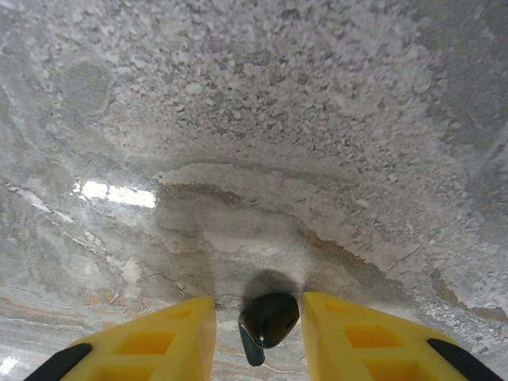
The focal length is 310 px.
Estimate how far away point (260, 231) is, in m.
0.083
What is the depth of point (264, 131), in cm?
7.0
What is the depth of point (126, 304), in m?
0.098
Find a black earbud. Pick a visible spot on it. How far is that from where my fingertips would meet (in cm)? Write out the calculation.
Where the fingertips would meet: pixel (258, 308), depth ≈ 9.3 cm
Black earbud: pixel (271, 315), depth ≈ 8.8 cm
Ahead = object depth − fingertip depth = 8.8 − 9.3 = -0.5 cm
Right of the fingertips ≈ 0.3 cm
Down from the fingertips ≈ 0.0 cm
Straight-line distance = √(ahead² + right² + down²) = √((-0.5)² + 0.3² + 0.0²) = 0.6 cm
